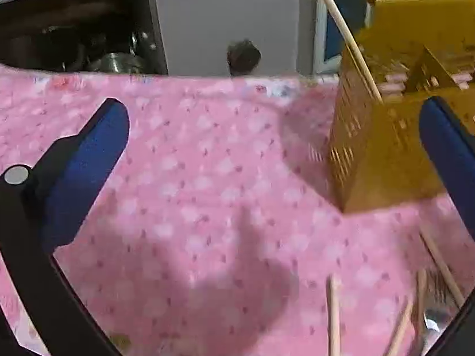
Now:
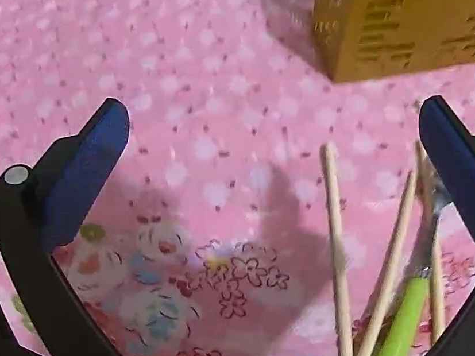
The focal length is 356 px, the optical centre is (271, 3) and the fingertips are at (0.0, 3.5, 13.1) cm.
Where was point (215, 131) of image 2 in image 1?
[231, 262]
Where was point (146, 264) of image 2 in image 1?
out of view
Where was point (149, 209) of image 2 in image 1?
[170, 327]
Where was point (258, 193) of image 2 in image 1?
[268, 318]
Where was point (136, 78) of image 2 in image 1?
[159, 206]
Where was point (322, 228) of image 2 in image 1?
[322, 349]
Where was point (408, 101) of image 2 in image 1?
[413, 232]
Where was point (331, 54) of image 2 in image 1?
[343, 190]
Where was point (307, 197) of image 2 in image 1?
[312, 323]
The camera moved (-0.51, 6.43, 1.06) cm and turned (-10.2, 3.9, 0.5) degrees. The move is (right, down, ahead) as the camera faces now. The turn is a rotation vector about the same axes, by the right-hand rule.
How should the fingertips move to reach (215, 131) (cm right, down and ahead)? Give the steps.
Same point in image 1: (231, 262)
Lens distortion: too large to triangulate
Depth ≈ 22.5 cm
Right of the camera ≈ -3.8 cm
Down from the camera ≈ 8.6 cm
Offset = (right, down, depth) − fingertips = (-3.8, 8.6, 22.5) − (0.0, 3.5, 13.1) = (-3.8, 5.1, 9.4) cm
Would closing now pinch that exact spot? no
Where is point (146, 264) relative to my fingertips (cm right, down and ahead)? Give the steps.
Same point in image 1: out of view, so can't triangulate
Depth ≈ 14.4 cm
Right of the camera ≈ -6.7 cm
Down from the camera ≈ 14.1 cm
Offset = (right, down, depth) − fingertips = (-6.7, 14.1, 14.4) − (0.0, 3.5, 13.1) = (-6.7, 10.6, 1.3) cm
Would closing now pinch that exact spot? no
